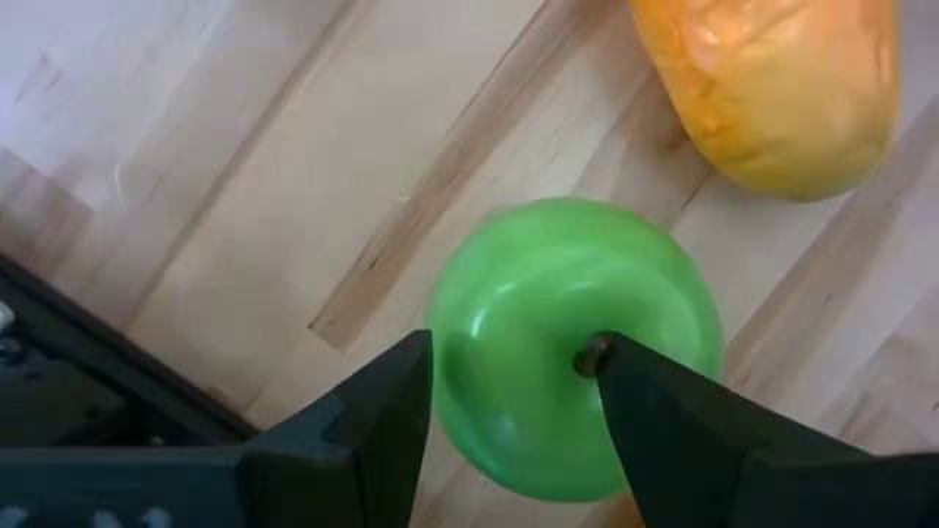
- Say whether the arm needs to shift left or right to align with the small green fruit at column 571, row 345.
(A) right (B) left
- A
